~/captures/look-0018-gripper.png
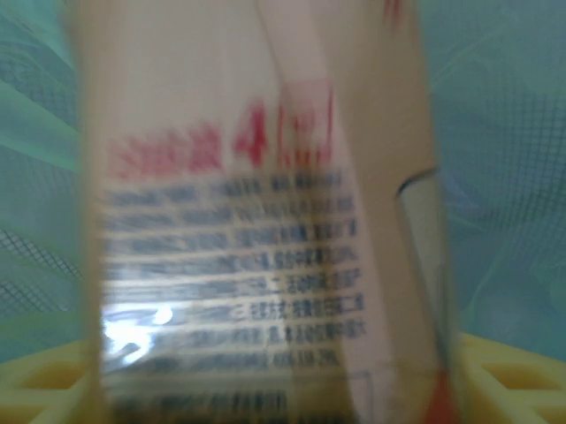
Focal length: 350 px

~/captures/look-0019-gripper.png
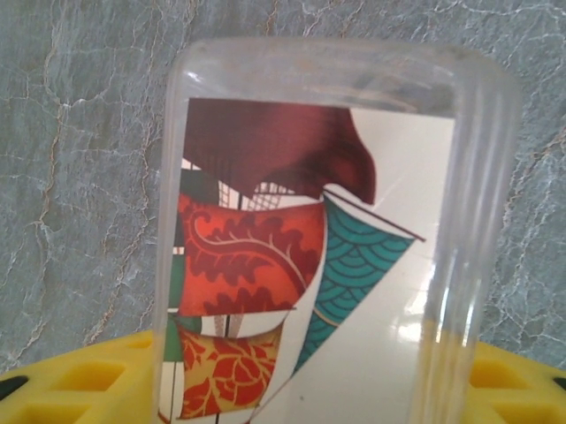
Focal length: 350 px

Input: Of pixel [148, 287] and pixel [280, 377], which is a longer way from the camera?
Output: pixel [148, 287]
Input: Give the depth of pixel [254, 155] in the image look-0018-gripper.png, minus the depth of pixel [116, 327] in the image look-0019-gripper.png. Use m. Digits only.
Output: -0.090
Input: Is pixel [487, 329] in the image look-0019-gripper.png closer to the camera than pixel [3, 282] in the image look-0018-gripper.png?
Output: yes
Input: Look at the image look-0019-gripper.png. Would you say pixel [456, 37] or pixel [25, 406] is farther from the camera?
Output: pixel [456, 37]
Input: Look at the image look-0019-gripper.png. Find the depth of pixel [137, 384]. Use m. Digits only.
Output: 0.063
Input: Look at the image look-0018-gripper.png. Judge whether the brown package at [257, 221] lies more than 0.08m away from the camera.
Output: no
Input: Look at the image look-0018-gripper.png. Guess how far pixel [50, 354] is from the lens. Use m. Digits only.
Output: 0.072
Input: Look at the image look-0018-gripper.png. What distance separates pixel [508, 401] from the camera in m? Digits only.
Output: 0.056
